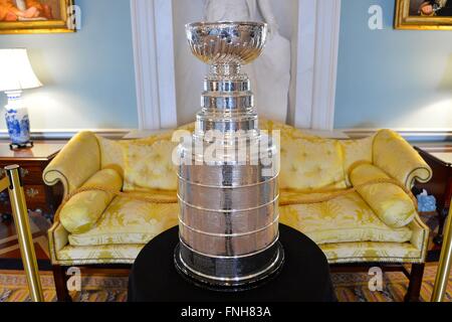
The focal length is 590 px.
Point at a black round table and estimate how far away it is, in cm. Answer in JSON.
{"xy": [278, 289], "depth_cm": 208.8}
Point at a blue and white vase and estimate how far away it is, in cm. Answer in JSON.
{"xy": [18, 125], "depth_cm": 368.4}
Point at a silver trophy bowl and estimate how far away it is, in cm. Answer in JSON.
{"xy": [227, 183], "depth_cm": 203.4}
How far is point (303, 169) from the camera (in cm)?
345.5
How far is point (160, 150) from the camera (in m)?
3.45
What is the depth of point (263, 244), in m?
2.12
